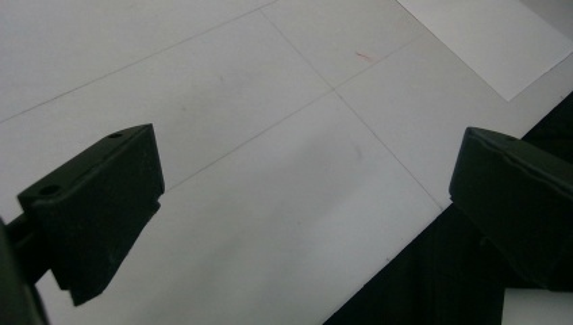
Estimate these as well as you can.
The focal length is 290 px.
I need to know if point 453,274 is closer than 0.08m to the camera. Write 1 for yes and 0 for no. 0
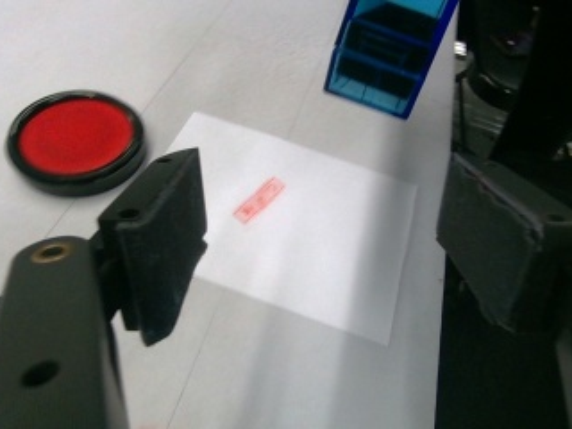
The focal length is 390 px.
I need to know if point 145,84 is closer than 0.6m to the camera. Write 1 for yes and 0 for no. 1
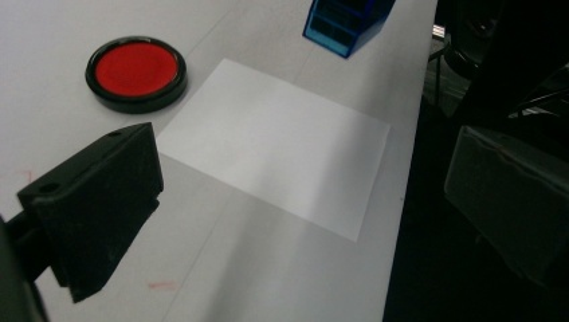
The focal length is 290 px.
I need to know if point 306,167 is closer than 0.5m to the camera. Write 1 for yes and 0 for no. 1
